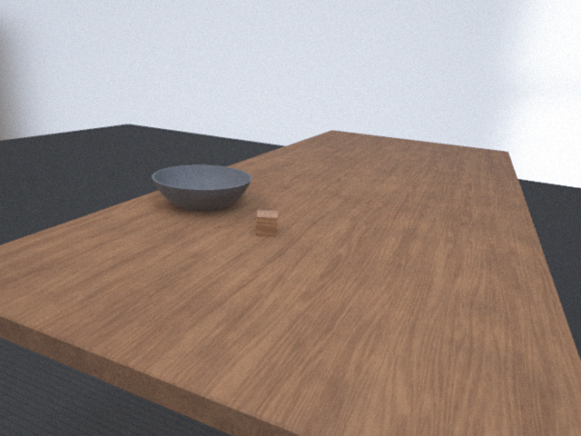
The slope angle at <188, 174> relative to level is 61 deg.
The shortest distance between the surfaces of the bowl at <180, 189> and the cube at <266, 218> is 6.3 centimeters.
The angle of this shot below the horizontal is 20 deg.
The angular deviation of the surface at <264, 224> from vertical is 0 deg.
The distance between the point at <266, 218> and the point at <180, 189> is 14.6 centimeters.
